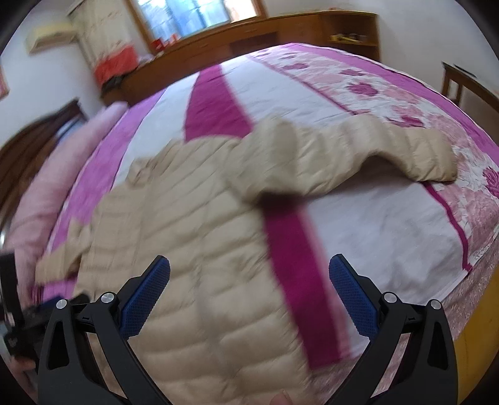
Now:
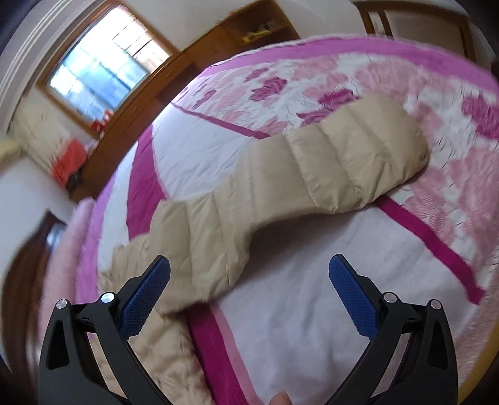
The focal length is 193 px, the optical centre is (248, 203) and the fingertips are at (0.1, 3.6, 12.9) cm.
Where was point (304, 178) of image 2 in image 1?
[395, 148]
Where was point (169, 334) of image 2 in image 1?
[243, 219]
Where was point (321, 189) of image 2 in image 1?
[403, 158]
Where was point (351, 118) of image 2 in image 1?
[422, 135]
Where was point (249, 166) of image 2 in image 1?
[363, 123]
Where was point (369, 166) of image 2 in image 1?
[426, 162]
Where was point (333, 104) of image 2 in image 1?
[409, 124]
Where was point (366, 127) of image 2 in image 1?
[429, 144]
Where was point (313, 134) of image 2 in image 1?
[400, 131]
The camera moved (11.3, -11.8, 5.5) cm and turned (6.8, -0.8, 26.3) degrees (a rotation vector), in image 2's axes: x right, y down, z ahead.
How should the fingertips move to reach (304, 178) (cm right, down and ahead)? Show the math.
In image 1: (395, 148)
Lens distortion: too large to triangulate
Depth by eye ~ 16.2 cm
Right of the camera ~ 4.9 cm
Down from the camera ~ -2.2 cm
Offset = (right, down, depth) - fingertips = (4.9, -2.2, 16.2) - (0.1, 3.6, 12.9) = (4.8, -5.8, 3.3) cm
Between the fingers? no
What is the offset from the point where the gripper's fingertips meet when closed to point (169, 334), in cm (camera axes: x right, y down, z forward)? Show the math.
In image 1: (243, 219)
Lens distortion: too large to triangulate
Depth by eye ~ 18.7 cm
Right of the camera ~ -9.9 cm
Down from the camera ~ 16.5 cm
Offset = (right, down, depth) - fingertips = (-9.9, 16.5, 18.7) - (0.1, 3.6, 12.9) = (-10.0, 12.9, 5.8) cm
Between the fingers? no
